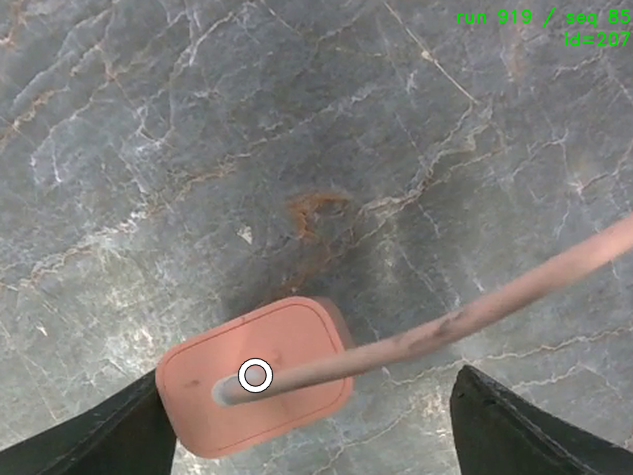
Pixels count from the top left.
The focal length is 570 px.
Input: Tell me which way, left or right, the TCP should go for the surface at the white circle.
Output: left
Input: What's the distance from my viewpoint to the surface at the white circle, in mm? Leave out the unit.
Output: 127
